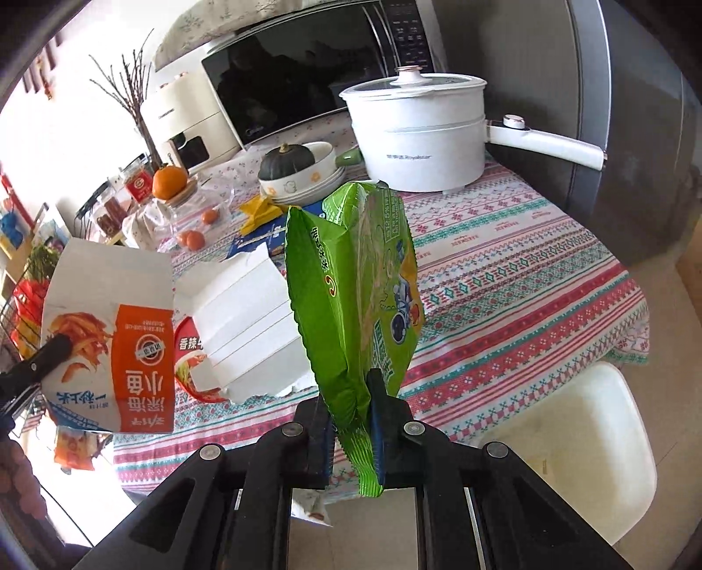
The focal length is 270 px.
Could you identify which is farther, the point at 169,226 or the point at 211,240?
the point at 169,226

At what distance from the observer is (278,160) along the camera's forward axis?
0.391 metres

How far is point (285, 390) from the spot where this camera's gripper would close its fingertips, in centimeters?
15.1

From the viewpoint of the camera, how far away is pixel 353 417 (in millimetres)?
98

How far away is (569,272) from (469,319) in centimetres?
14.9

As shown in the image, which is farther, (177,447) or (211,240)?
(211,240)

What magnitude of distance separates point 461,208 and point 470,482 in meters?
0.368

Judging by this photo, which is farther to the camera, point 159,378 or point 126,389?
point 159,378

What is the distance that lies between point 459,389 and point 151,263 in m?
0.287

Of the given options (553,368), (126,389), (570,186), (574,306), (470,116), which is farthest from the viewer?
(570,186)

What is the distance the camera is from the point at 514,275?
0.857ft

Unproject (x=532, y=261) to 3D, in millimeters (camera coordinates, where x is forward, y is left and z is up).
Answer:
(262, -210, 55)

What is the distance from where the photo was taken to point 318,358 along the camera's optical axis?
89 mm

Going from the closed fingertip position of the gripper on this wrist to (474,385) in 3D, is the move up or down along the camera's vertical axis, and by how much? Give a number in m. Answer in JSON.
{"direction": "down", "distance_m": 0.029}

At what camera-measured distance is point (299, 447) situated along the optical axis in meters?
0.072

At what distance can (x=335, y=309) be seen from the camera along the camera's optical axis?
0.088 m

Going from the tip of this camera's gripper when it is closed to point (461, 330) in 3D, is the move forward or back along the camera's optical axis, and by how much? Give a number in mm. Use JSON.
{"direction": "forward", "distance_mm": 113}

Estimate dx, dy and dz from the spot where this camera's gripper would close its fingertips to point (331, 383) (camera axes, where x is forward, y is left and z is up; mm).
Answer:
(-38, 8, 11)

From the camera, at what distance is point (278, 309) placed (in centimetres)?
26.3

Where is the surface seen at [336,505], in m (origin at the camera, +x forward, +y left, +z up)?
(0.184, 0.014, -0.166)

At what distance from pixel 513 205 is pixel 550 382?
27.0cm

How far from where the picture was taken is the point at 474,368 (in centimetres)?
21.6

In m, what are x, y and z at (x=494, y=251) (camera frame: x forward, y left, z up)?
(0.288, -0.170, 0.068)

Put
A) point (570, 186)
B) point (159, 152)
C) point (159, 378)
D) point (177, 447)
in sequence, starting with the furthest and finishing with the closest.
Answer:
1. point (159, 152)
2. point (570, 186)
3. point (177, 447)
4. point (159, 378)

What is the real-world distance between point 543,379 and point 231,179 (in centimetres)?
69.1

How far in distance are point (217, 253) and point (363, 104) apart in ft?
1.184

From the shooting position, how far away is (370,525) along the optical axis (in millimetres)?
166
